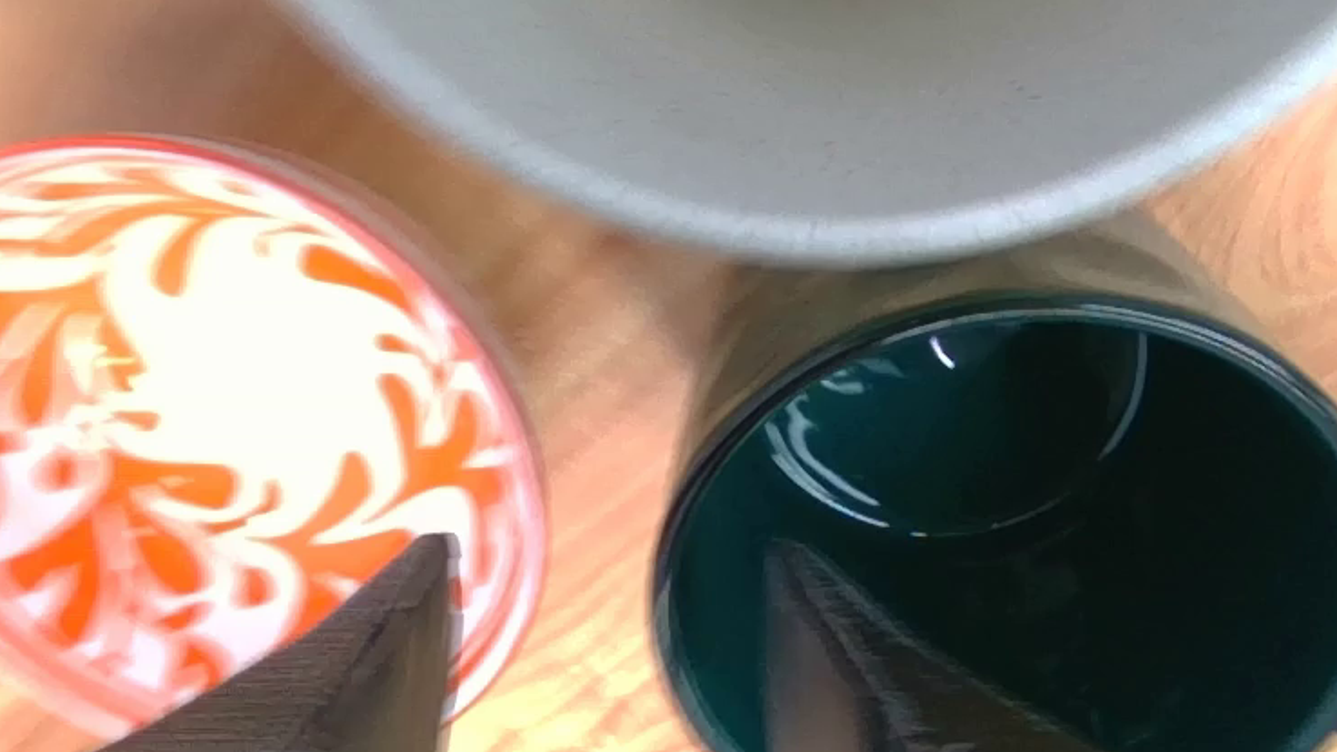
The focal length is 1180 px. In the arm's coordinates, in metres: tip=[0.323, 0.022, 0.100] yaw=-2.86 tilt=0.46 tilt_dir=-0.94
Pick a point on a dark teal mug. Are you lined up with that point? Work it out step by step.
Dark teal mug: pixel (1013, 423)
Where the gripper would land: (689, 336)
Error right in the picture ~ 0.060 m
Error up in the picture ~ -0.006 m
Picture right, in the arm's axes = (cos(yaw), sin(yaw)) = (cos(-2.86), sin(-2.86)) = (-0.961, -0.278)
Picture up, in the arm's axes = (-sin(yaw), cos(yaw)) = (0.278, -0.961)
Move = error right * picture right + error up * picture up = 0.060 * (-0.961, -0.278) + (-0.006) * (0.278, -0.961) = (-0.059, -0.011) m
New position = tip + move = (0.323, 0.022) + (-0.059, -0.011) = (0.264, 0.011) m
Distance to move = sqrt((-0.059)**2 + (-0.011)**2) = 0.060 m
Lined up (within 0.02 m)? 0.060 >= 0.02, so no
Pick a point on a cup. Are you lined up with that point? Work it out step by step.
Cup: pixel (837, 11)
Where the gripper would land: (689, 336)
Error right in the picture ~ 0.023 m
Error up in the picture ~ 0.067 m
Picture right, in the arm's axes = (cos(yaw), sin(yaw)) = (cos(-2.86), sin(-2.86)) = (-0.961, -0.278)
Picture up, in the arm's axes = (-sin(yaw), cos(yaw)) = (0.278, -0.961)
Move = error right * picture right + error up * picture up = 0.023 * (-0.961, -0.278) + 0.067 * (0.278, -0.961) = (-0.003, -0.071) m
New position = tip + move = (0.323, 0.022) + (-0.003, -0.071) = (0.320, -0.049) m
Distance to move = sqrt((-0.003)**2 + (-0.071)**2) = 0.071 m
Lined up (within 0.02 m)? 0.071 >= 0.02, so no
